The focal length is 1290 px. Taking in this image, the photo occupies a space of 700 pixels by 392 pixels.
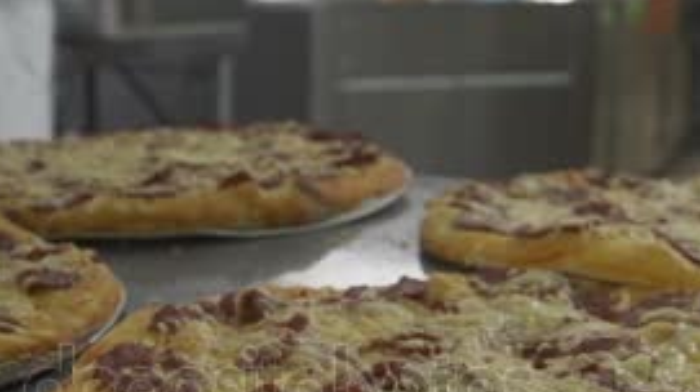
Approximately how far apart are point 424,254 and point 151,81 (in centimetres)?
328

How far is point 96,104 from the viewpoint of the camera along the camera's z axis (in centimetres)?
476

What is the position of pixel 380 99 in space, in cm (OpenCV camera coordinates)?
(12, -36, 490)

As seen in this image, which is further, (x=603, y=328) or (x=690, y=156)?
(x=690, y=156)

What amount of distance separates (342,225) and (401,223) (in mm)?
85

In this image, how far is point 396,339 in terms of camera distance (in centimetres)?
120

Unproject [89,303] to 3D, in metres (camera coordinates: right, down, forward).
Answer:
(-0.27, 0.11, 1.30)

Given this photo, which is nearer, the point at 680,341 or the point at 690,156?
the point at 680,341

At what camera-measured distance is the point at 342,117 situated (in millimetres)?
4866

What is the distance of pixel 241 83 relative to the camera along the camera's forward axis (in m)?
5.20

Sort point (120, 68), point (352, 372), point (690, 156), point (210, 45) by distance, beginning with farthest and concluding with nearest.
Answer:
point (690, 156) > point (120, 68) > point (210, 45) > point (352, 372)

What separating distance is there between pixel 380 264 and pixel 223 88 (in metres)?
2.46

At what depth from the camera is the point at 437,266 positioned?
160cm

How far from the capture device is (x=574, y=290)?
4.57 feet

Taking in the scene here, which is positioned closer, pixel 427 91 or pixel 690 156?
pixel 427 91

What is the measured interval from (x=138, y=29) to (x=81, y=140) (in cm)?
124

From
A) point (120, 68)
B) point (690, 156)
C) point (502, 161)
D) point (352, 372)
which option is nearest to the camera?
point (352, 372)

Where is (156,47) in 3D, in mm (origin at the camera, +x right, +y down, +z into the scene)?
(-512, -392, 3401)

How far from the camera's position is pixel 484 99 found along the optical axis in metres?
5.08

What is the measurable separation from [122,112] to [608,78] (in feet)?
6.74

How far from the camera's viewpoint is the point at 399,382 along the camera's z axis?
1077mm

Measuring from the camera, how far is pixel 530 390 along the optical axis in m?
1.08

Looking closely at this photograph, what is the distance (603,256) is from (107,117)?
364cm
